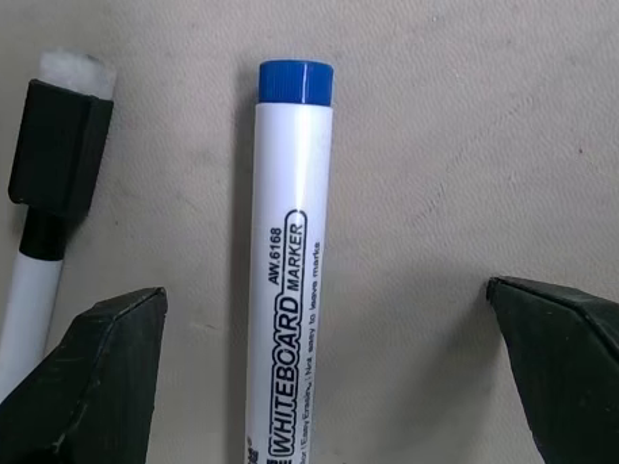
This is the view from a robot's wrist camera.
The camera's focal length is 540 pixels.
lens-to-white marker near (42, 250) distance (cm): 10.3
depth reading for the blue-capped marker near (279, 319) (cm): 9.8
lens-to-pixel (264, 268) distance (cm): 9.7
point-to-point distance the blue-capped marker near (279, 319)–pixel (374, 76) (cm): 5.0
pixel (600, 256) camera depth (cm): 11.1
